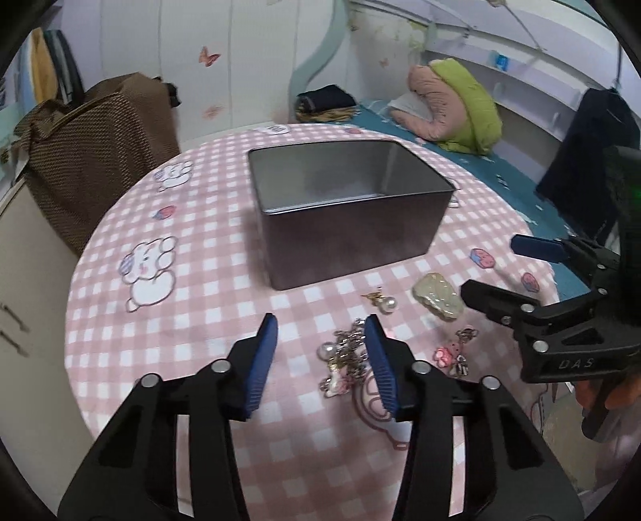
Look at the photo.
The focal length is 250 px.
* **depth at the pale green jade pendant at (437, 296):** 17.5 cm
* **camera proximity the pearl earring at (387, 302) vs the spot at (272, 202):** The pearl earring at (387, 302)
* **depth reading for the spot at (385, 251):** 18.3 cm
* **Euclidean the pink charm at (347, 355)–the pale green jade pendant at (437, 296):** 8.6 cm
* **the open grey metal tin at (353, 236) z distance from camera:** 15.8 cm
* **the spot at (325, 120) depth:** 124.3 cm
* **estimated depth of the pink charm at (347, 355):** 14.4 cm
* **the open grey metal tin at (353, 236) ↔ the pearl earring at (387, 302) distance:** 5.2 cm
